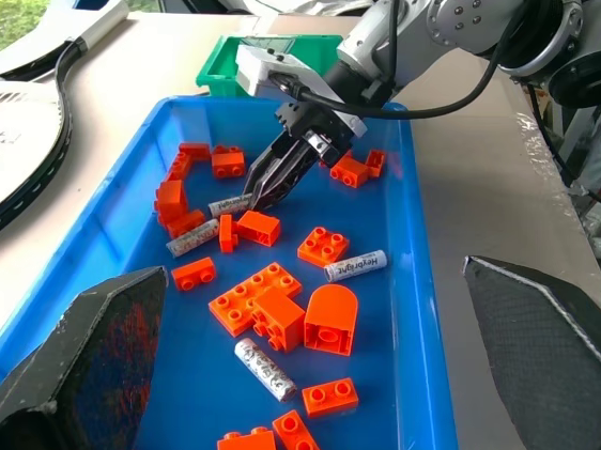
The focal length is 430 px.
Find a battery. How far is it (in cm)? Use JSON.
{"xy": [248, 352], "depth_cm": 25.8}
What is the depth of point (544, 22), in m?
0.276
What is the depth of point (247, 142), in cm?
40.6
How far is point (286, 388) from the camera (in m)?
0.241
